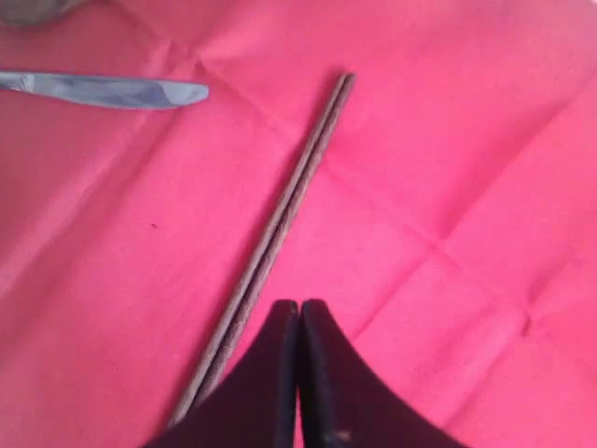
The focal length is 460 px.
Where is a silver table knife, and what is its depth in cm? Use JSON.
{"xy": [94, 91], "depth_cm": 25.3}
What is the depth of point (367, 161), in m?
0.230
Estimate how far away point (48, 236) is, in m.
0.245
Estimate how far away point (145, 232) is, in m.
0.238
